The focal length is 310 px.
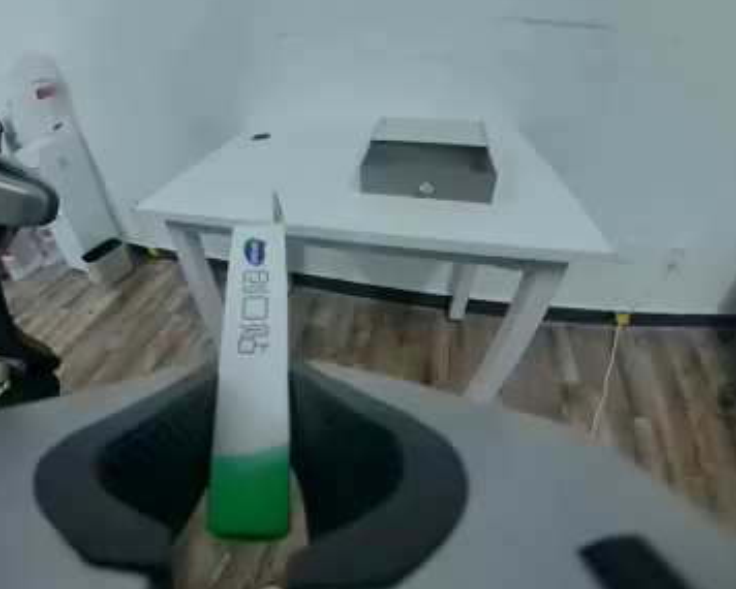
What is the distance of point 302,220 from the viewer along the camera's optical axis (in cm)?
50.0

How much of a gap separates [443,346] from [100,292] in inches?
64.54

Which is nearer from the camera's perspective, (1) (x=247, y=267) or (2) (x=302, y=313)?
(1) (x=247, y=267)

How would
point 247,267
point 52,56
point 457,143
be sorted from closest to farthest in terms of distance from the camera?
point 247,267 → point 457,143 → point 52,56

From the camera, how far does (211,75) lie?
0.78m

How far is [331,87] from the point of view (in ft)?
2.66

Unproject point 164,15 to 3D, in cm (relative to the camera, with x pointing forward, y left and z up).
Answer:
(61.8, 62.8, 93.8)

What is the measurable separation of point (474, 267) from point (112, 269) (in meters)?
1.68

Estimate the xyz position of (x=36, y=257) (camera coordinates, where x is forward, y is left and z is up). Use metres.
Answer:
(1.260, 2.069, 0.102)

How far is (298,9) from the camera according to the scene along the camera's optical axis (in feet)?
2.11

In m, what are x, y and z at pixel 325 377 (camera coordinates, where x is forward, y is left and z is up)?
(0.101, 0.012, -0.026)

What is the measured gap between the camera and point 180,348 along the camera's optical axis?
1.11 m

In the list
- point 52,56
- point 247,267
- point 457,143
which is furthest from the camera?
point 52,56

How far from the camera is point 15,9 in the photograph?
0.43m

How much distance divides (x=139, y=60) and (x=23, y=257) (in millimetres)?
1551

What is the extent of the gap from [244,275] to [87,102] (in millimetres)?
1629

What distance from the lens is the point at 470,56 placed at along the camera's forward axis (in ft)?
2.38

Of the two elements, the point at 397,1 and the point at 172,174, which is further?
the point at 172,174

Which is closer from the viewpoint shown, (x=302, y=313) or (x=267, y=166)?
(x=267, y=166)

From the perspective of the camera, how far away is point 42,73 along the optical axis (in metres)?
0.65

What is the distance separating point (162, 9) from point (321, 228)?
3.379 feet

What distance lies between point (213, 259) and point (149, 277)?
375 millimetres

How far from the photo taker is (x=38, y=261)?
1282mm
